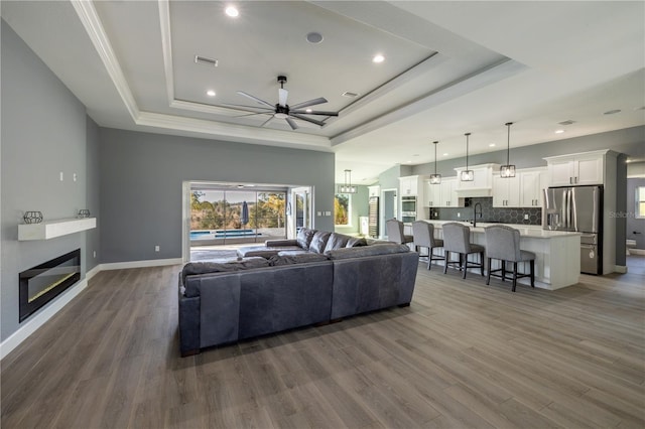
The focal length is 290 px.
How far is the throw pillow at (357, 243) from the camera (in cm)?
418.0
